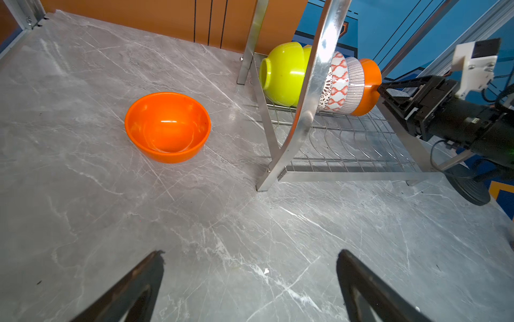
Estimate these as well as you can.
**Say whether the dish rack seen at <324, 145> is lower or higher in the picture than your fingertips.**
higher

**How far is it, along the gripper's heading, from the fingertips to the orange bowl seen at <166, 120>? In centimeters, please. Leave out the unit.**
21.9

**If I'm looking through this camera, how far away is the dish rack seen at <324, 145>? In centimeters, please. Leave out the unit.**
41.0

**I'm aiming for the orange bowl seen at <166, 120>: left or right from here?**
left

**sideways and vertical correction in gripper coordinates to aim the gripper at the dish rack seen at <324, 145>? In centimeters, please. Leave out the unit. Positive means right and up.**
[16.5, -7.4]

